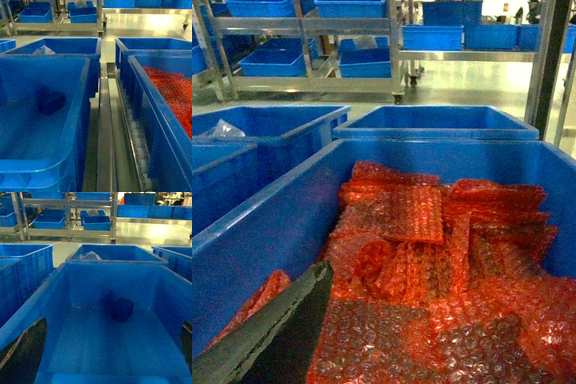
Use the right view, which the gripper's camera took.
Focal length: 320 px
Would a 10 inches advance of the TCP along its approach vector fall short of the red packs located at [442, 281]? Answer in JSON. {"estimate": false}
